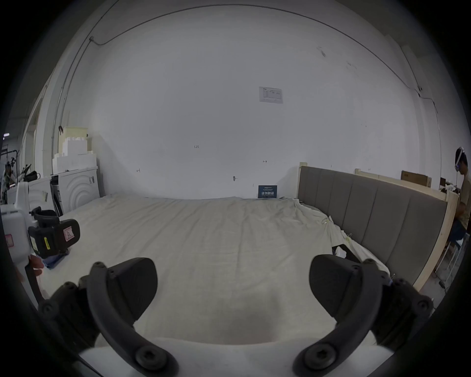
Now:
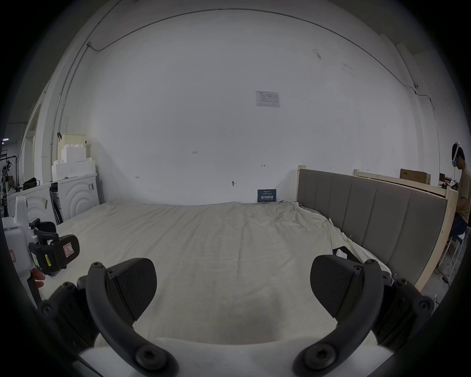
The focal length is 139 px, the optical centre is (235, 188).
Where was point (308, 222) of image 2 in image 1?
[308, 219]
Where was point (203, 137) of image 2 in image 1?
[206, 131]
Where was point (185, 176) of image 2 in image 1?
[186, 170]
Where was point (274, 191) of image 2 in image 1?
[275, 187]
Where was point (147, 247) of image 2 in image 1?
[147, 239]
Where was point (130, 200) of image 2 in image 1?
[130, 193]
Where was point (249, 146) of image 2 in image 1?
[251, 142]
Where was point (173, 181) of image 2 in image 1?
[174, 175]
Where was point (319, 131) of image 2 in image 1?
[321, 129]
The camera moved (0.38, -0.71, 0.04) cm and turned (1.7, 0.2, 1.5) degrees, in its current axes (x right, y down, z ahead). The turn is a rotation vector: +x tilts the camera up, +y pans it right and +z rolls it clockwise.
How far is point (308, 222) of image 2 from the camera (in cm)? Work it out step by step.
In image 1: (308, 219)
Lens distortion: too large to triangulate
Depth ≈ 71.2 cm
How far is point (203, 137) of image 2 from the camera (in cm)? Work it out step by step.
In image 1: (206, 131)
Lens distortion: small
Corrected for the turn = (206, 131) rotated by (-1.7, -0.2, -1.5) degrees = (204, 136)
Shift in x = 204 - 203 = 1 px, too small to triangulate
Depth ≈ 114.8 cm
